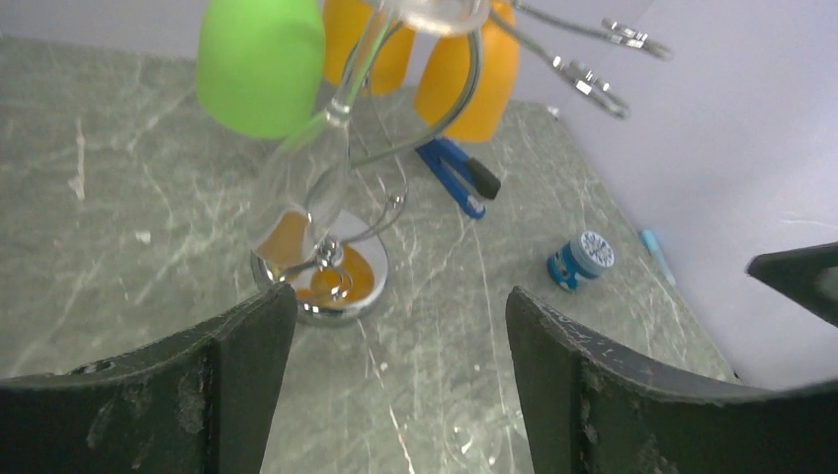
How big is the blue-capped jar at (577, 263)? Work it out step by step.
True span ≈ 9.0 cm
Opposite edges: (554, 281), (606, 242)
Apparent span = √((606 - 554)² + (281 - 242)²) = 65 px
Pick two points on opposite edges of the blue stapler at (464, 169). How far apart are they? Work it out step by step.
True span ≈ 6.0 cm
Opposite edges: (444, 186), (476, 160)
Apparent span = √((476 - 444)² + (186 - 160)²) = 41 px
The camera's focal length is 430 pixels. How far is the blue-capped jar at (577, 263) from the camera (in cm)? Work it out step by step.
Depth = focal length × true span / apparent span = 430 × 9.0 / 65 = 59.5 cm
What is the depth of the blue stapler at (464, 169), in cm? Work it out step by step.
Depth = focal length × true span / apparent span = 430 × 6.0 / 41 = 62.9 cm
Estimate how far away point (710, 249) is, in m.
0.75
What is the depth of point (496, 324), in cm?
52.5
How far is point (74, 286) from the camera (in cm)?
34.7
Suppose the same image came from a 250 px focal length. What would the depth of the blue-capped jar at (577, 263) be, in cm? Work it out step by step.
Depth = focal length × true span / apparent span = 250 × 9.0 / 65 = 34.6 cm
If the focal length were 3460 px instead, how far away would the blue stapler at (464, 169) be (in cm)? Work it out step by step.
Depth = focal length × true span / apparent span = 3460 × 6.0 / 41 = 506.3 cm
